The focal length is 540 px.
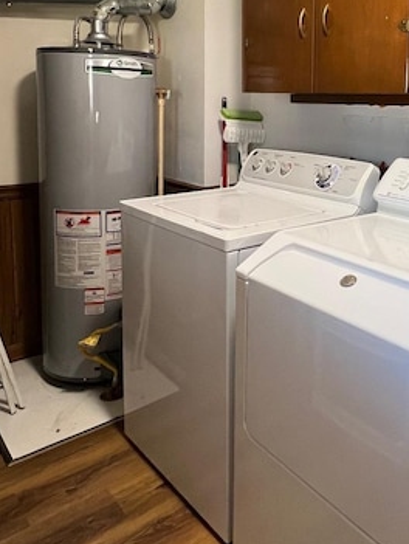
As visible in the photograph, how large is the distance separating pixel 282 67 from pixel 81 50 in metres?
0.94

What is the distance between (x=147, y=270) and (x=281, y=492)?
0.83 m

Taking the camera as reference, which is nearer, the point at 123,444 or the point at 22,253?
the point at 123,444

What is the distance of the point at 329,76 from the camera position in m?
1.76

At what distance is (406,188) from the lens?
165cm

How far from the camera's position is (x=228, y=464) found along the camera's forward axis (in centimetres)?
174

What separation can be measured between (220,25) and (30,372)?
1933 mm

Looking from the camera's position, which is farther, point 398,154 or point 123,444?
point 123,444

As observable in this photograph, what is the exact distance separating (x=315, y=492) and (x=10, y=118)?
7.45ft

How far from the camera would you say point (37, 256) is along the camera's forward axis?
302 cm

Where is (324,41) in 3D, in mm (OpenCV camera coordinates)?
(419, -821, 1747)

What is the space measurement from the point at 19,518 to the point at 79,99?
1543 millimetres

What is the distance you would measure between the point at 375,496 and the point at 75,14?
2.60 m

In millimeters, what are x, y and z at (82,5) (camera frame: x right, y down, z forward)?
(-620, -1362, 2660)

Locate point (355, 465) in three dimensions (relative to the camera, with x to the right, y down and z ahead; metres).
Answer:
(0.33, 0.39, 1.22)

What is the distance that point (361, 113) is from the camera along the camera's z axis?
2.03 m

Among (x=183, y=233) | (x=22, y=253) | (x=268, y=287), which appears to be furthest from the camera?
(x=22, y=253)

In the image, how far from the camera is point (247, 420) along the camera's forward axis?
1.58 m

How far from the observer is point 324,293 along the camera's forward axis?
1.26m

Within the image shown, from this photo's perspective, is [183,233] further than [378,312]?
Yes

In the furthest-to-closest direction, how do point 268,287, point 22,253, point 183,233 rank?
point 22,253
point 183,233
point 268,287

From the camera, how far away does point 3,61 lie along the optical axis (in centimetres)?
269

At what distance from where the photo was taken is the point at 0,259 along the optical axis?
294 cm
